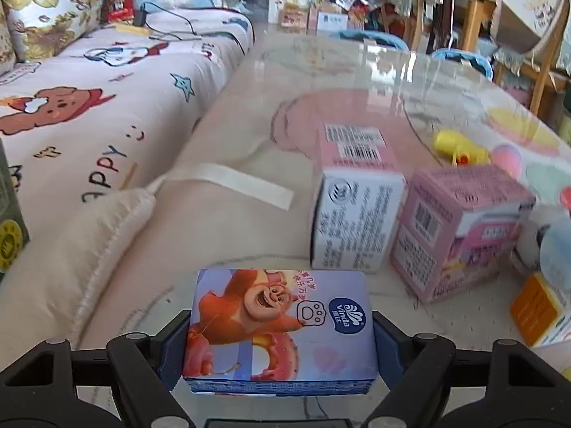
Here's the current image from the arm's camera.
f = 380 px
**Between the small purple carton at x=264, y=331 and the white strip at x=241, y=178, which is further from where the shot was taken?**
white strip

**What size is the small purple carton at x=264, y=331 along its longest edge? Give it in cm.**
6.5

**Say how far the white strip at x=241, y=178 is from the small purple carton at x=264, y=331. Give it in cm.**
22.6

